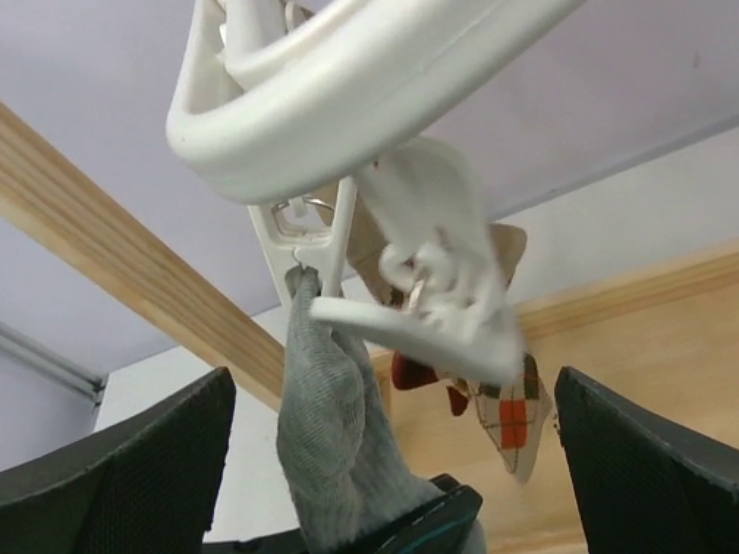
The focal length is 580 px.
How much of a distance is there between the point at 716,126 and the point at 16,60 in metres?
0.75

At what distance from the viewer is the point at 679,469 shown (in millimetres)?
81

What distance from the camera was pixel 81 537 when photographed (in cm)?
7.9

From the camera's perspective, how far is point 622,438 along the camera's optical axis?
0.10 meters

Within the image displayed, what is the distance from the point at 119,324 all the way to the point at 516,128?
63.3 centimetres

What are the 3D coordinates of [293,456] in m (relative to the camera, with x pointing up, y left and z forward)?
(-0.049, 0.020, 0.156)

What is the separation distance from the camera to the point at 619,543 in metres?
0.10

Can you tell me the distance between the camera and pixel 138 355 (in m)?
0.93

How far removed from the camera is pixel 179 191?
702 millimetres

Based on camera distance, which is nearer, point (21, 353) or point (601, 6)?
point (601, 6)

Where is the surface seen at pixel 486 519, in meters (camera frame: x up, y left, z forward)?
(-0.221, -0.106, 0.506)

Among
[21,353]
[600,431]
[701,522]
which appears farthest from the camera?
[21,353]

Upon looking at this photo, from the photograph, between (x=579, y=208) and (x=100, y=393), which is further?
(x=100, y=393)

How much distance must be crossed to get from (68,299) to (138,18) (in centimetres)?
43.8

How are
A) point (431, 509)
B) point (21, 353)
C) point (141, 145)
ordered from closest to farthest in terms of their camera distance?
point (431, 509) < point (141, 145) < point (21, 353)

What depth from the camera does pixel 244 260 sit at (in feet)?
2.59

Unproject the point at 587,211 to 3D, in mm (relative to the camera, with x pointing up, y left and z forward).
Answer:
(77, -257, 666)

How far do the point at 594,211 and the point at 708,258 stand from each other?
0.574 ft

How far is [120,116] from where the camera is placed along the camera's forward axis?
630 millimetres

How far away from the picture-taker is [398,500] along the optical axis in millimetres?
178

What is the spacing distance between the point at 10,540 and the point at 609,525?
0.10 metres

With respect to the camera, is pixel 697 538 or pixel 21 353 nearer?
pixel 697 538

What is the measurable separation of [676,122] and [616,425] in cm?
67.1
